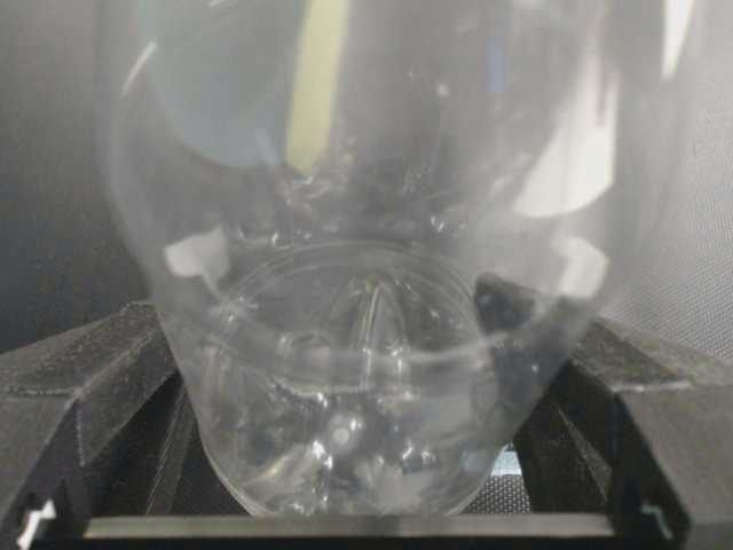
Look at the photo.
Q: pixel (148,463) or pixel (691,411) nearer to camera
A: pixel (691,411)
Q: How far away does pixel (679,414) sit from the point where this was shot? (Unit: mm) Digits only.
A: 79
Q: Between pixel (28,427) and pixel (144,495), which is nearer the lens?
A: pixel (28,427)
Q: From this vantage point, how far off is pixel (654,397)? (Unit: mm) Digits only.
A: 82
